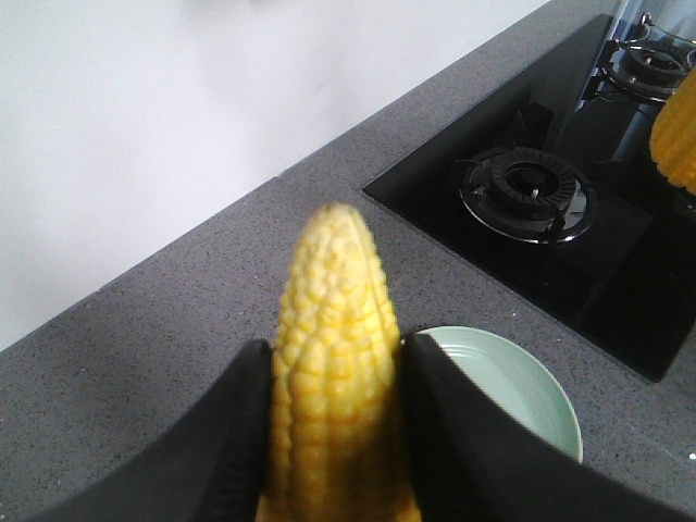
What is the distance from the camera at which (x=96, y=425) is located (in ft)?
1.614

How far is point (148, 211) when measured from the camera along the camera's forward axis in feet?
1.934

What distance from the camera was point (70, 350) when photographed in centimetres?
54.3

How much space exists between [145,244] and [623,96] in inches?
29.81

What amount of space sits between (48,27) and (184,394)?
1.089ft

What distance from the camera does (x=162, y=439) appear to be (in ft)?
0.266

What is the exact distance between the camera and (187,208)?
631 millimetres

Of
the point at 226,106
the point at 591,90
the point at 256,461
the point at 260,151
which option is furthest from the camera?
the point at 591,90

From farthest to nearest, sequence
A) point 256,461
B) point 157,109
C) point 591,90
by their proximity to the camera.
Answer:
point 591,90, point 157,109, point 256,461

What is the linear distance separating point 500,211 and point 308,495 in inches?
24.23

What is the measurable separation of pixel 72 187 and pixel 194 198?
148mm

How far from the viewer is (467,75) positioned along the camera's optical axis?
900 millimetres

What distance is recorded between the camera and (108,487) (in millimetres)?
70

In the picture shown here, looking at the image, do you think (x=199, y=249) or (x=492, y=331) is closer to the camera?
(x=492, y=331)

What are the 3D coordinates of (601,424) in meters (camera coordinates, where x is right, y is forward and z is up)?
(0.250, 0.509, -0.175)

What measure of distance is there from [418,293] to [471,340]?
0.085 metres

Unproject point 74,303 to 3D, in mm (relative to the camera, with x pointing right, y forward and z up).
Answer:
(-275, 580, -71)

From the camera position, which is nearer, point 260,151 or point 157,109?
point 157,109

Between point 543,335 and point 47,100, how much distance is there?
0.518 metres

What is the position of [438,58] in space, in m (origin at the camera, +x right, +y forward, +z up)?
(0.170, 0.880, 0.291)

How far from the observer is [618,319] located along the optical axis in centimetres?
58.5

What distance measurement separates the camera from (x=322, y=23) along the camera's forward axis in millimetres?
638

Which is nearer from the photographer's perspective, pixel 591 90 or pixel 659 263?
pixel 659 263
